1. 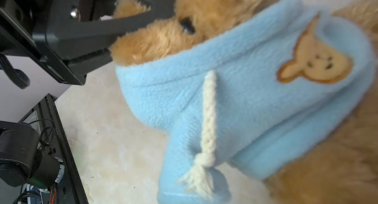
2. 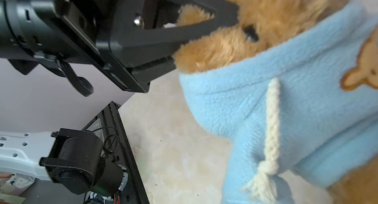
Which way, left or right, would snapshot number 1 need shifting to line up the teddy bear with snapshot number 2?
right
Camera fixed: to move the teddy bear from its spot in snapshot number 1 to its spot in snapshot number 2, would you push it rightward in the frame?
yes
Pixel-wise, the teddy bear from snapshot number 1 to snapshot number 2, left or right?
right
